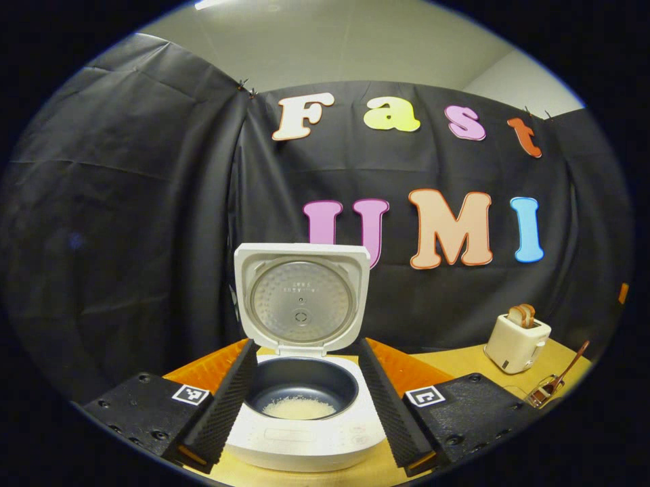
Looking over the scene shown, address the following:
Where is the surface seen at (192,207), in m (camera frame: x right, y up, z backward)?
(-0.443, 0.138, -0.623)

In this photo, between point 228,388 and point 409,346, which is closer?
point 228,388

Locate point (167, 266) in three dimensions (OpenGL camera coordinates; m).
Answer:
(-0.461, -0.076, -0.512)

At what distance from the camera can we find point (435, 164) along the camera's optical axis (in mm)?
654

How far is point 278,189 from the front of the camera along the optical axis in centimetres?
79.7

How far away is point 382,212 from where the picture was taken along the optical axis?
2.271 feet

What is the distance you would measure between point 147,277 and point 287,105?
0.986 meters

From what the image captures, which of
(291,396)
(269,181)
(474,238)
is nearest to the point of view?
(291,396)

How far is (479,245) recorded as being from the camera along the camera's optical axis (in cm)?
60.8

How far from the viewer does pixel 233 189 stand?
0.775 metres

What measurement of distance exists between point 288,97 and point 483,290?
4.113 feet

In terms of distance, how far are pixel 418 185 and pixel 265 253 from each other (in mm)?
586

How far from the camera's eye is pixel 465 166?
0.626 m

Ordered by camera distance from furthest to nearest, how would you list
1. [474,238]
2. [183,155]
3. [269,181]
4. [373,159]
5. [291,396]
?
[269,181]
[373,159]
[474,238]
[183,155]
[291,396]

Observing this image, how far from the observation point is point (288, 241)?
0.801 m

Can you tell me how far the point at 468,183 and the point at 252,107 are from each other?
1.056 metres

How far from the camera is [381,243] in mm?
689

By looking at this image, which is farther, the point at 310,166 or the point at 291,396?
the point at 310,166

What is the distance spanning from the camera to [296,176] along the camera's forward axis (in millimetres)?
785

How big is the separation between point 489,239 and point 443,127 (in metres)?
0.510

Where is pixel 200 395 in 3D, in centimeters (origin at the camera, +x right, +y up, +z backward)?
(-5.2, -7.5, -5.9)

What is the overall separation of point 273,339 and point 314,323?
0.099m
